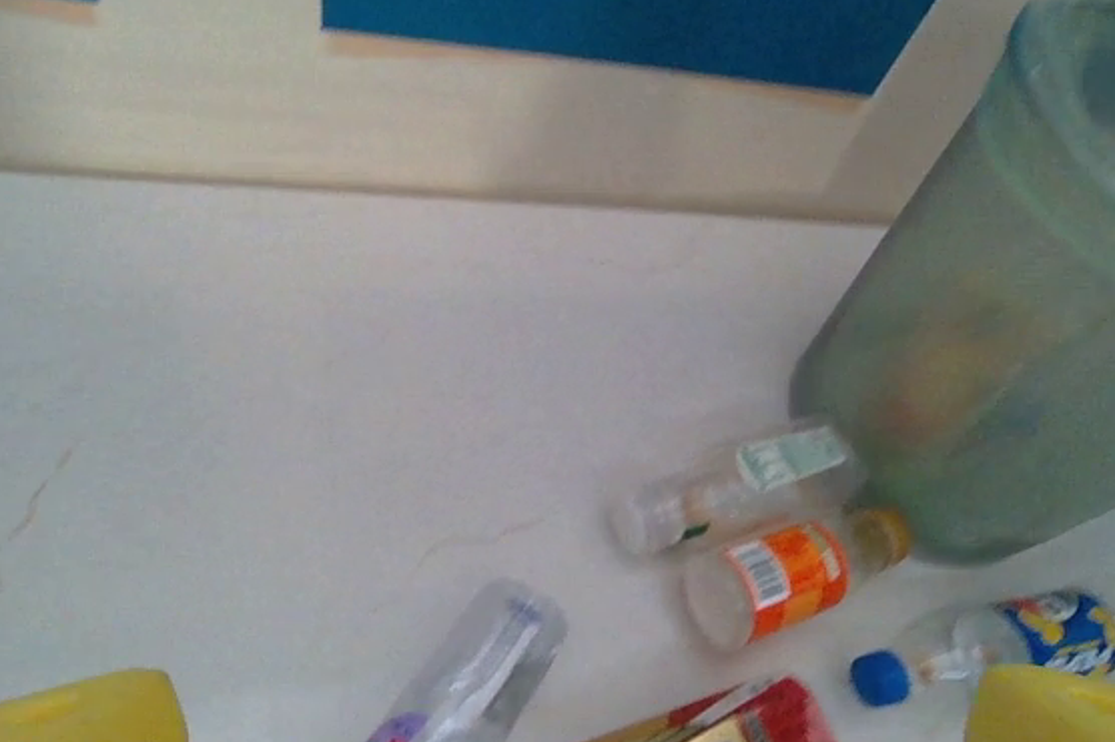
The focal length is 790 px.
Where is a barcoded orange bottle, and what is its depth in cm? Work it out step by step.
Location: (765, 584)
Edge pixels: (780, 525), (816, 612)
Size in pixels = √((816 − 780)² + (612 − 525)²) = 94 px
Real size ≈ 5.3 cm
Depth = focal length × real size ÷ size in pixels = 790 × 5.3 ÷ 94 = 44.5 cm
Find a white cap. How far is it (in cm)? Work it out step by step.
Location: (648, 520)
Edge pixels: (617, 537), (681, 504)
Size in pixels = √((681 − 617)² + (537 − 504)²) = 72 px
Real size ≈ 4.4 cm
Depth = focal length × real size ÷ size in pixels = 790 × 4.4 ÷ 72 = 48.3 cm
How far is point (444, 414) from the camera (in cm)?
51.3
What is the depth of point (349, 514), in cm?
46.0
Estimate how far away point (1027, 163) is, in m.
0.36
